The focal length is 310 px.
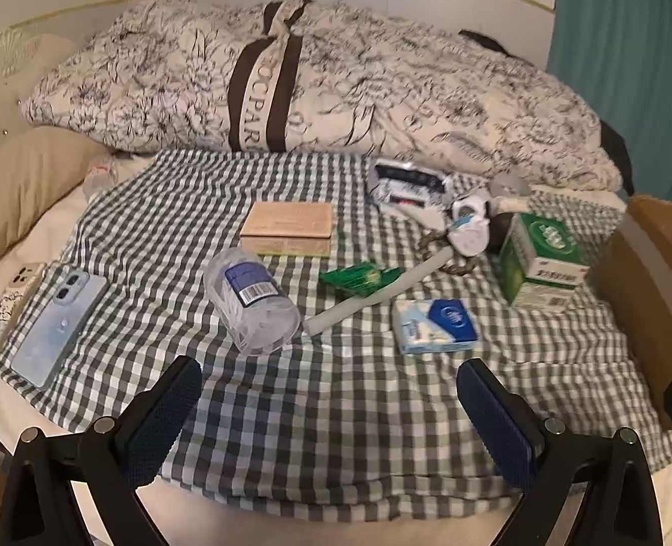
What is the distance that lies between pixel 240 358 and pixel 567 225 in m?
0.556

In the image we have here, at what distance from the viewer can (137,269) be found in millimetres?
315

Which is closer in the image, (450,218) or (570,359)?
(570,359)

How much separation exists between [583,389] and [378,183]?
367mm

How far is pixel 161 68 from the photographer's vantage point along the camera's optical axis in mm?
495

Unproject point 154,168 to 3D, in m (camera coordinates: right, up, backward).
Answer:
(-0.348, 0.202, -0.501)

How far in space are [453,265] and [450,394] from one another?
0.554ft

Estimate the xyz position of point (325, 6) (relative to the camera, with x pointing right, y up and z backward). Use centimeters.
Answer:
(-2.5, 79.8, -67.7)

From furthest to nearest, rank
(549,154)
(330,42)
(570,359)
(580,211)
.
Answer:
(330,42) > (549,154) > (580,211) > (570,359)

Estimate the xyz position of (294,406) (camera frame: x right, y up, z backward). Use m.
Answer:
(-0.031, -0.103, -0.223)

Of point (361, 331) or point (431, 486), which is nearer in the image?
point (431, 486)

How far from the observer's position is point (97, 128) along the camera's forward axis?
0.474 meters

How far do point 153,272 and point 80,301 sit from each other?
0.100 meters

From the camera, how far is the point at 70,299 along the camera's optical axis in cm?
26.4

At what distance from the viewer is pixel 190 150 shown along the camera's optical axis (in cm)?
54.4

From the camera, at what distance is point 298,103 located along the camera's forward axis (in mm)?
501

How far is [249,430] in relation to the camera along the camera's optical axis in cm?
20.3

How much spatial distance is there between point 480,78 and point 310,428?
0.745 m

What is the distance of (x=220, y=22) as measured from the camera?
51.4 centimetres

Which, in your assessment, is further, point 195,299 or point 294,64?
point 294,64

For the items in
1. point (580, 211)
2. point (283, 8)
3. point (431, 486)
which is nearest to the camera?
point (431, 486)

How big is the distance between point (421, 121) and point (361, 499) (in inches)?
21.92

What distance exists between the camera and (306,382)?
0.799 feet
